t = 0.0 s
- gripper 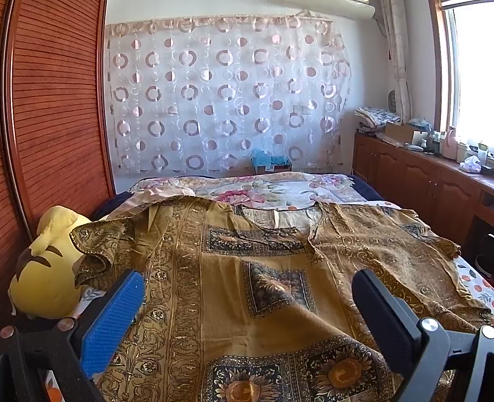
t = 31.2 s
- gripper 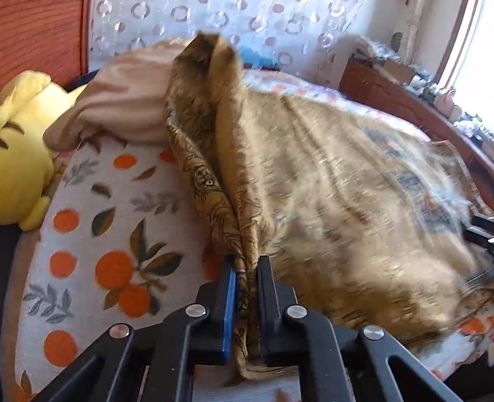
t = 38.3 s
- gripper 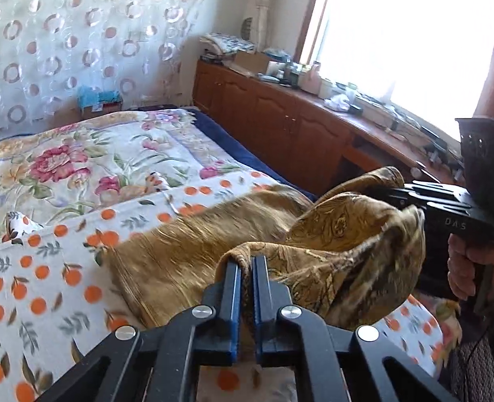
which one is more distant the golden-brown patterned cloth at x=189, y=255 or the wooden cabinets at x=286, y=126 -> The wooden cabinets
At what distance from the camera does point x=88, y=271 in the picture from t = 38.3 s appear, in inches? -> 8.8 inches
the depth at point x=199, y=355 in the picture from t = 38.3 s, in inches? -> 2.5 inches
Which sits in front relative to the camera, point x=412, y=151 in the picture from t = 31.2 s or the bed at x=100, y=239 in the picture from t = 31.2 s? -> The bed at x=100, y=239 in the picture from t = 31.2 s
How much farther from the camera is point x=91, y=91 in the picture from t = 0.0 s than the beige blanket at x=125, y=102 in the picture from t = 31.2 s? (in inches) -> 30.5 inches
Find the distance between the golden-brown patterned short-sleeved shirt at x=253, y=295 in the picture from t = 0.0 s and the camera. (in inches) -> 11.7 inches
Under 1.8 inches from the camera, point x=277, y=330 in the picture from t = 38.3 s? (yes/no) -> No
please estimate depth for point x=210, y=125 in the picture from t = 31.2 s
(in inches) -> 7.9 inches
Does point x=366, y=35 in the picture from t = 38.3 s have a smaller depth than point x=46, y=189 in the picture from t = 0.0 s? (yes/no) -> No
